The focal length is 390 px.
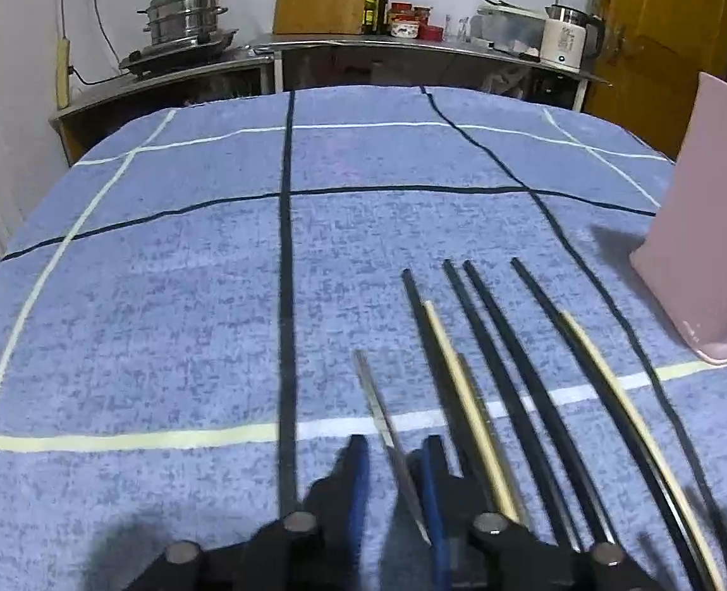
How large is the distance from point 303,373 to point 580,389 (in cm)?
11.3

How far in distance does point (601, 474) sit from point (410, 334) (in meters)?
0.095

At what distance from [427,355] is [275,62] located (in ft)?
3.624

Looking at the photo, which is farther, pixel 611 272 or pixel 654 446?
pixel 611 272

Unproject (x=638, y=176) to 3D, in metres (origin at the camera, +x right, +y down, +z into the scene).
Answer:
(0.295, -0.143, 0.335)

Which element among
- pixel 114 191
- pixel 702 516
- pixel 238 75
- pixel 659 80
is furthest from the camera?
pixel 659 80

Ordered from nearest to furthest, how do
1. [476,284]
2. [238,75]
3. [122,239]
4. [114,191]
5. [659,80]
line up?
[476,284] < [122,239] < [114,191] < [238,75] < [659,80]

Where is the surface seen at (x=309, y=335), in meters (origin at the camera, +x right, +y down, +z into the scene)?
(-0.022, 0.016, 0.158)

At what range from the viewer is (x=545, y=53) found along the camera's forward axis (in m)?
1.021

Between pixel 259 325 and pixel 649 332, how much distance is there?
193 millimetres

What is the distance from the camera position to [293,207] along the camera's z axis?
0.231 m

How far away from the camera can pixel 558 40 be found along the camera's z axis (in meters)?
0.957

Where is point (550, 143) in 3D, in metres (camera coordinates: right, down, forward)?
(0.196, -0.171, 0.365)

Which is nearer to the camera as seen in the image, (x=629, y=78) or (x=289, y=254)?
(x=289, y=254)

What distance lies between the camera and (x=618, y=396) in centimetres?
13.5

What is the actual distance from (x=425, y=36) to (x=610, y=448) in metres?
1.496

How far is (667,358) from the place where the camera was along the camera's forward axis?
15.1 cm

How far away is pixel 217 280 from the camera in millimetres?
182

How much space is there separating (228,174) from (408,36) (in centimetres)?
127.1

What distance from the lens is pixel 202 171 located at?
0.908 feet

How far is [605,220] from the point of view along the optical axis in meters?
0.243

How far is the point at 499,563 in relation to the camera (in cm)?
5.8
